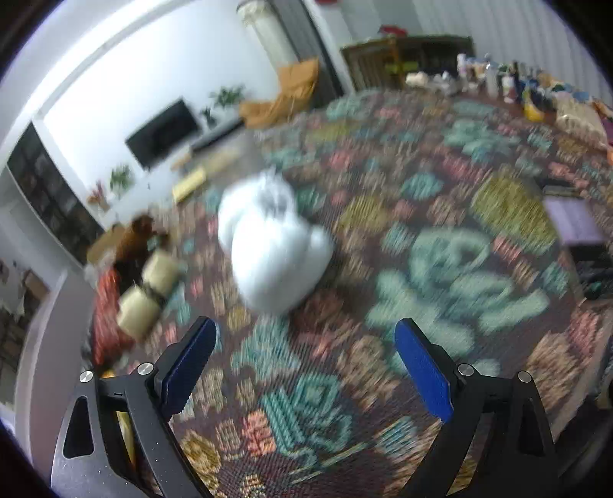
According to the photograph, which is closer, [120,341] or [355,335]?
[355,335]

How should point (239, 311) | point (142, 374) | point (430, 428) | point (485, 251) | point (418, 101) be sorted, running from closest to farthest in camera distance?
point (142, 374) < point (430, 428) < point (485, 251) < point (239, 311) < point (418, 101)

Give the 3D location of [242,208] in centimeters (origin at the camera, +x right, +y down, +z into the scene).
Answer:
(-5.7, -4.2, 21.5)

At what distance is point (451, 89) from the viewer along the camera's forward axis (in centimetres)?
61.4

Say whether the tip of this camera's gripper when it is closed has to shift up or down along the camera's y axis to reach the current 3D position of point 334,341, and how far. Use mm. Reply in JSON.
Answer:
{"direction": "down", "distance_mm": 28}

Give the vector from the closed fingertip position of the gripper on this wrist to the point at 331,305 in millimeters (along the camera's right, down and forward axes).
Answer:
(22, 5, 58)

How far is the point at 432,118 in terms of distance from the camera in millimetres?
350

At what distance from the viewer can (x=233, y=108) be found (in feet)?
7.88

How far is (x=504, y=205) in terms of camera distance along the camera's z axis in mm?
175

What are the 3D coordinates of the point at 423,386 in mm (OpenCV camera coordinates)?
(47, 52, 74)

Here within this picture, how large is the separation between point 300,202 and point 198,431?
282 mm

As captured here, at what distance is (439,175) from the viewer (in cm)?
24.2

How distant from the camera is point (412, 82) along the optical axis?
0.67 meters

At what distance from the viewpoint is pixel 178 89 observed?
199.7 centimetres

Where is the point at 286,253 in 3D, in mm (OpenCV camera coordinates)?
(-11, 0, 160)

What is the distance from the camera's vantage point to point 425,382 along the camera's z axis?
0.07 m

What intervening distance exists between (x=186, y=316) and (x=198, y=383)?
8.9 centimetres

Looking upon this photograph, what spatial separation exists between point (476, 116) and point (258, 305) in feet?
1.65

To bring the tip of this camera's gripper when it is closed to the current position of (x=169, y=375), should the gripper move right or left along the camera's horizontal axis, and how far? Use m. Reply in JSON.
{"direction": "left", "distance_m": 0.047}

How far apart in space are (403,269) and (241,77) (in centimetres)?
305.3

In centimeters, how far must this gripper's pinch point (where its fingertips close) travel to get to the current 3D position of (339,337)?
5.1

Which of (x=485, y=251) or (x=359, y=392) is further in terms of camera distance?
(x=485, y=251)

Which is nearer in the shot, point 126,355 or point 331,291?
point 331,291

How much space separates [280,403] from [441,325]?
127 mm

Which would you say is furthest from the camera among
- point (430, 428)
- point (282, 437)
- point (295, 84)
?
point (295, 84)

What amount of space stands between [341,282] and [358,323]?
0.137ft

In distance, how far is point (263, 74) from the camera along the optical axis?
226.2cm
